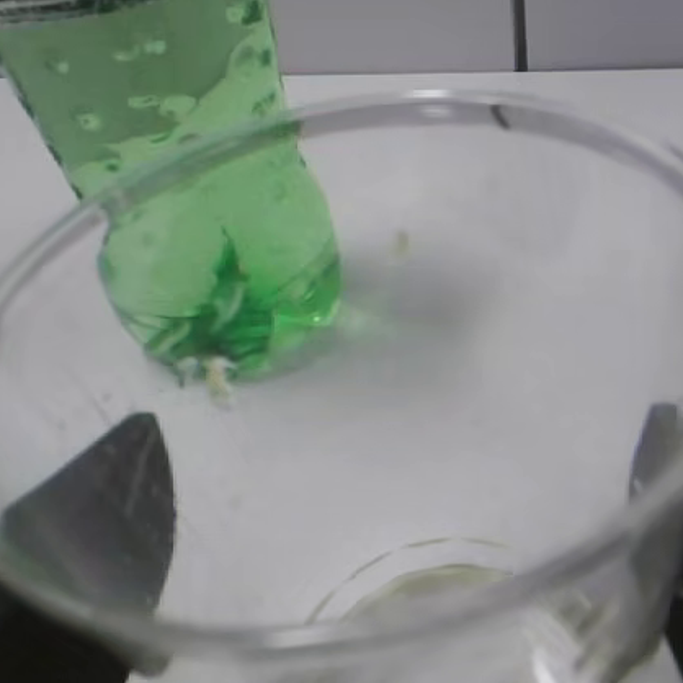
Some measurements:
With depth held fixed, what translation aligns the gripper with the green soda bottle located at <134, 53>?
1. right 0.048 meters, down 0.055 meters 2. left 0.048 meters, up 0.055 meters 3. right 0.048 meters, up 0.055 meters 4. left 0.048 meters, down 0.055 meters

2. left 0.048 meters, up 0.055 meters

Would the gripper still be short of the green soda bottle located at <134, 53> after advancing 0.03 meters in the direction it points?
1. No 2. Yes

2. Yes

